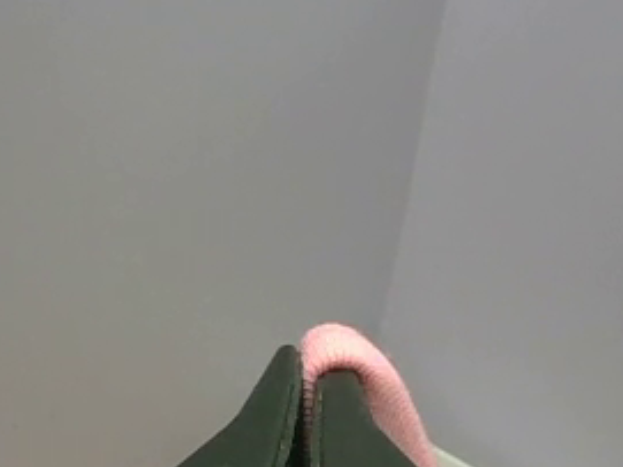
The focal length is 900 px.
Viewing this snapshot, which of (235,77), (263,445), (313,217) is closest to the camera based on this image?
(263,445)

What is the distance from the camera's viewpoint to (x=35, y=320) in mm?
772

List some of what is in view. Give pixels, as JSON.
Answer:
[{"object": "t-shirt", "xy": [387, 394]}]

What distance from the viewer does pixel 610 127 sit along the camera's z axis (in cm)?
85.9

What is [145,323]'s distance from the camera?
855 mm

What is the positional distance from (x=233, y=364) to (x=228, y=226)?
16.6 centimetres

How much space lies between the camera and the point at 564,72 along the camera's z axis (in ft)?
2.911

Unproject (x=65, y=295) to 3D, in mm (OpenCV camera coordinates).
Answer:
(-211, 54, 781)

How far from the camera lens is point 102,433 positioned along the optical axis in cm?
87.1

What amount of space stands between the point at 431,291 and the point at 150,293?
35.2cm

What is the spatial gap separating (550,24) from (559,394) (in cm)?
38.2

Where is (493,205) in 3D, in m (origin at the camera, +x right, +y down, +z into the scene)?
(0.197, -0.030, 0.969)

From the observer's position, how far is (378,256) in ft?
3.460

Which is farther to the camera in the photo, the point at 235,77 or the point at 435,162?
the point at 435,162

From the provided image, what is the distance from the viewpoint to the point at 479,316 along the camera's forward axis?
39.37 inches

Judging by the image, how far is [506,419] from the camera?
990 mm

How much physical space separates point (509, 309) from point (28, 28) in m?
0.567

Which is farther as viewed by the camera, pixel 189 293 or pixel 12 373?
pixel 189 293
